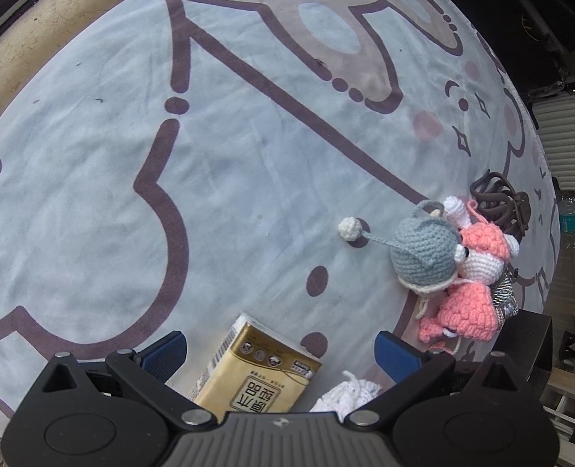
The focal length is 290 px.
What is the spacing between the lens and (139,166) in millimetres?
144

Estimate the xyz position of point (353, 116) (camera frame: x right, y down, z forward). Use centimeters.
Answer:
(4.8, -8.6, 19.2)

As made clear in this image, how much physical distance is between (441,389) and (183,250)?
14.2cm

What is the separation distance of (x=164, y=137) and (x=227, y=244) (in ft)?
0.244

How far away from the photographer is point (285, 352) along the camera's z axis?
0.146 m

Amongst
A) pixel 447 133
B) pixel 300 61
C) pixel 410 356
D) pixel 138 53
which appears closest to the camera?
pixel 410 356

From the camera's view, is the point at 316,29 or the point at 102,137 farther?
the point at 316,29

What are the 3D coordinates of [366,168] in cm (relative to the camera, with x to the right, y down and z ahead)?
(5.6, -4.7, 19.4)

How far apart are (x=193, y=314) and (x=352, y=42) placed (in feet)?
0.788

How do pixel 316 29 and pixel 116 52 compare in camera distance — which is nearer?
pixel 116 52

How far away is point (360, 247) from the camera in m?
0.192

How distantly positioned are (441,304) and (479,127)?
0.212m

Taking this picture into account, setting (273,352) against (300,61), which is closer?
(273,352)

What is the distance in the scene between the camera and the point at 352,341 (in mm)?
191

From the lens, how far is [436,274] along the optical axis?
0.167m

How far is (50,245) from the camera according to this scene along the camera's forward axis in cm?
12.3

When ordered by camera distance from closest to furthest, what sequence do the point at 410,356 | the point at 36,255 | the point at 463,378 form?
1. the point at 463,378
2. the point at 410,356
3. the point at 36,255

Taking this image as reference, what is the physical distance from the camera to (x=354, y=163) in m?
0.191

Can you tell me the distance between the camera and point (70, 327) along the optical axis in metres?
0.125

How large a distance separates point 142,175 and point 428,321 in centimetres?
23.7

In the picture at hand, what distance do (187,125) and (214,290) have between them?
99 millimetres

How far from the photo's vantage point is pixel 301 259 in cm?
17.7

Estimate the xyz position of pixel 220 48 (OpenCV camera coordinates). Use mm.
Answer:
(-44, -128, 160)
